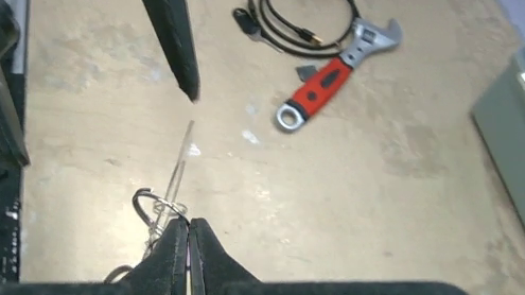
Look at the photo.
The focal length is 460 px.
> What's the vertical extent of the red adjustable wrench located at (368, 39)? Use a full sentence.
The red adjustable wrench located at (368, 39) rises 1.9 cm from the table.
